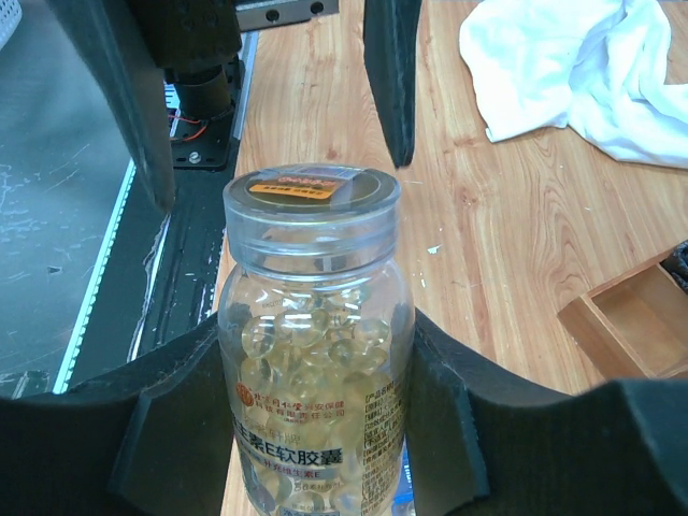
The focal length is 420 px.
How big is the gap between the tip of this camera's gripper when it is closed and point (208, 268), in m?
0.313

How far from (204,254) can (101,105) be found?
28.0 cm

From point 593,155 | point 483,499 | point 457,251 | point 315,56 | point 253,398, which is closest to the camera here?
point 483,499

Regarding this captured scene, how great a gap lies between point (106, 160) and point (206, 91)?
148 mm

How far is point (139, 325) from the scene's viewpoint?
399mm

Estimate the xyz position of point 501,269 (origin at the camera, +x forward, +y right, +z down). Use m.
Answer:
(0.435, 0.168, 0.015)

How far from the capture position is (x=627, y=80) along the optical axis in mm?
536

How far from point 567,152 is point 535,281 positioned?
0.643 feet

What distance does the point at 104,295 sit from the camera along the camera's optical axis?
41.3cm

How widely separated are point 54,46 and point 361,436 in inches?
29.24

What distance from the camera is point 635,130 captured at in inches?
19.62

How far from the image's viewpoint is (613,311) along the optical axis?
0.408 m

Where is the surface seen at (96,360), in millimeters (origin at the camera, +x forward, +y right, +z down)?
(381, -225, 97)

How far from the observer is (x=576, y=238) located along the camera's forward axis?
17.92 inches

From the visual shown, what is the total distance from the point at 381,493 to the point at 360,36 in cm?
65.4

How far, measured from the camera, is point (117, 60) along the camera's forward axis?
0.127 meters

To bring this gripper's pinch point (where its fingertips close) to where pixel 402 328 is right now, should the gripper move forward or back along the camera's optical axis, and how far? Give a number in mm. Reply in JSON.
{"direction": "back", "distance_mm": 50}

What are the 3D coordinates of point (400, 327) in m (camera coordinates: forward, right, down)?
(0.098, 0.014, 0.017)

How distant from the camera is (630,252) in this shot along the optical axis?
0.447 m

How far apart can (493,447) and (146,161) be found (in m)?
0.130

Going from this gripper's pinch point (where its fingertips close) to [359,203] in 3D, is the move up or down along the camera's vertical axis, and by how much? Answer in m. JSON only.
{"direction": "up", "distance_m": 0.030}

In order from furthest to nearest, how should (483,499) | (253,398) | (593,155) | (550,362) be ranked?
(593,155)
(550,362)
(253,398)
(483,499)

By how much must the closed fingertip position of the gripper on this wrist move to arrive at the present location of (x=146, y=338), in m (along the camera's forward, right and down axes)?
(0.244, -0.177, 0.059)

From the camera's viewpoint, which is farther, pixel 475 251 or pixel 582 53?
pixel 582 53

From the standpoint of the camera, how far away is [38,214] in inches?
18.07

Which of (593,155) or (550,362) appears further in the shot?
(593,155)
